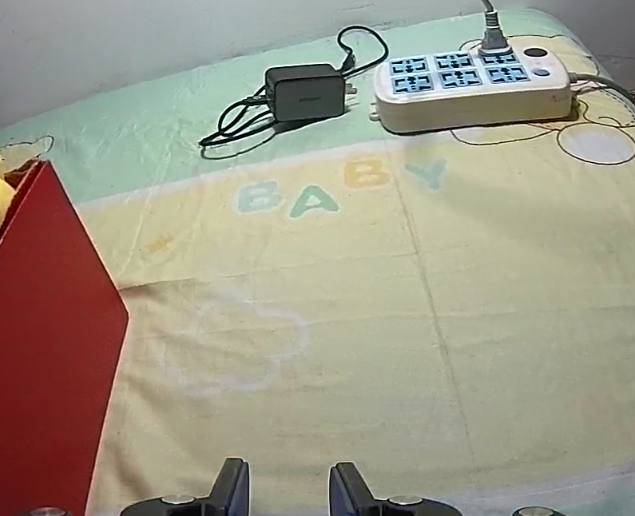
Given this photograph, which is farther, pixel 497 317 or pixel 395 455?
pixel 497 317

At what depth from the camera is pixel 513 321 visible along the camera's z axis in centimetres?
32.0

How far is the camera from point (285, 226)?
0.42 m

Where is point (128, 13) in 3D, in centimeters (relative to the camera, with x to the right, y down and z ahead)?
(-22.6, -30.5, 66.6)

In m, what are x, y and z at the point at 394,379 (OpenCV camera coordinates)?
(0.041, 0.063, 0.307)

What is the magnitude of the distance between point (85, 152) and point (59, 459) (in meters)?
0.42

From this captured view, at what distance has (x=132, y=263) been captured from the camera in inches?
16.95

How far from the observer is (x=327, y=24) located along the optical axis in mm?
689

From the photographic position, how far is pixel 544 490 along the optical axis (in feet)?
0.79

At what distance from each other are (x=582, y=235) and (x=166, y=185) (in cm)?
33.8

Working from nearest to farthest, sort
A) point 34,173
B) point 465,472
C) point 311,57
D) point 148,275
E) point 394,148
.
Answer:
1. point 465,472
2. point 34,173
3. point 148,275
4. point 394,148
5. point 311,57

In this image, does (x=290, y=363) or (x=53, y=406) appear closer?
(x=53, y=406)

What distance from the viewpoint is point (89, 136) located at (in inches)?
24.82

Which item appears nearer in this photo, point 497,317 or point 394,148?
point 497,317

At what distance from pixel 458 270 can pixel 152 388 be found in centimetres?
19.7

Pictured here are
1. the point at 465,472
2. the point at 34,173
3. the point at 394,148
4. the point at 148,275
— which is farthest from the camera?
the point at 394,148

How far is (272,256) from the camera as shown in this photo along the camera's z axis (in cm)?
40.2

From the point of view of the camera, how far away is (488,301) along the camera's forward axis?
334 mm

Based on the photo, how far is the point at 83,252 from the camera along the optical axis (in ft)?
1.10

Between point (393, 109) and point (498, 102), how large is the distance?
8.7 cm

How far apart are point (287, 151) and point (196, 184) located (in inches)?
3.23

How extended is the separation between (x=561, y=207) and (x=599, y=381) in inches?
5.72

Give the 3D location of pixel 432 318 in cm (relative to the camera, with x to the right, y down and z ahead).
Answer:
(6.5, 3.3, 33.3)
